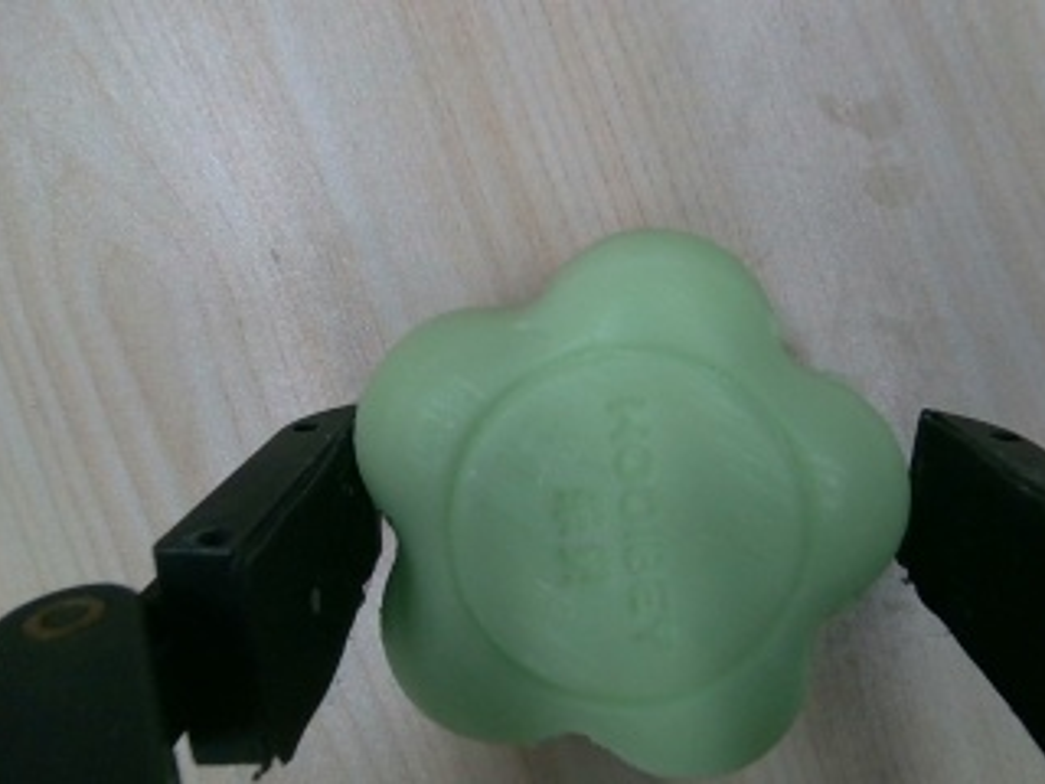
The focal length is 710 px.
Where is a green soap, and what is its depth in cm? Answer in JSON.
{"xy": [635, 481], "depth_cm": 7.5}
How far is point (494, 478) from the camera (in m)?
0.075
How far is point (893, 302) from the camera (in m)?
0.109
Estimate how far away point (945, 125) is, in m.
0.107
